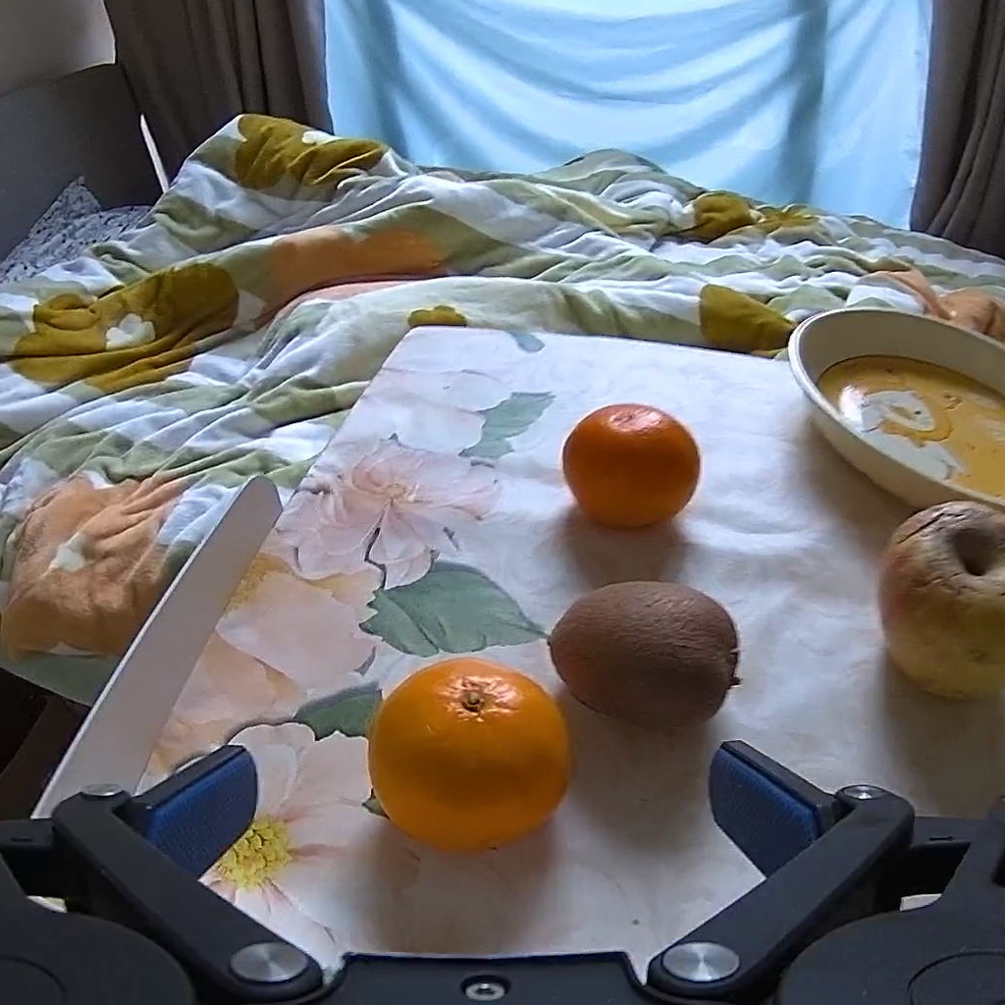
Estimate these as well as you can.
### Planning a pinch grasp: is the large orange seen at (x=470, y=748) narrower than the 0.098 meters finger gap?
Yes.

### Could you work out the distance between the bowl seen at (x=852, y=332) and the flowered quilt seen at (x=28, y=469)?
0.784 meters.

